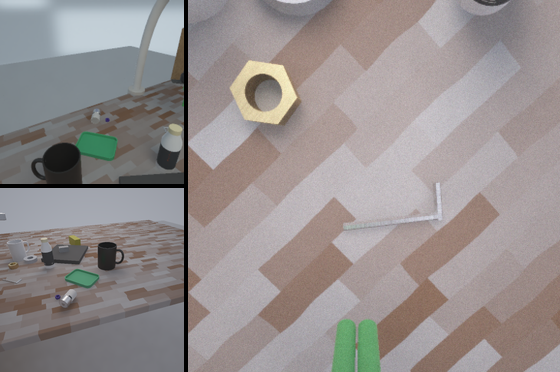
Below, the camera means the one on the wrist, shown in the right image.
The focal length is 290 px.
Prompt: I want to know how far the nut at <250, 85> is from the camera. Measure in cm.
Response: The nut at <250, 85> is at a depth of 20 centimetres.

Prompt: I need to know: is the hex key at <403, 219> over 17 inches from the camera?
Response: No

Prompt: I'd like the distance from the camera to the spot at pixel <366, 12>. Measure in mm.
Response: The spot at pixel <366, 12> appears at a camera distance of 209 millimetres.

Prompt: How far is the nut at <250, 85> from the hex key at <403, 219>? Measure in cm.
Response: Measured point to point, the nut at <250, 85> and the hex key at <403, 219> are 15 centimetres apart.

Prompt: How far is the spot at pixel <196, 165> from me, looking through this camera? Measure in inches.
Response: The z-distance from the camera to the spot at pixel <196, 165> is 8 inches.

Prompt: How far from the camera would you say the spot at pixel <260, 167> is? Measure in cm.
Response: Measured from the camera, the spot at pixel <260, 167> is 22 centimetres away.

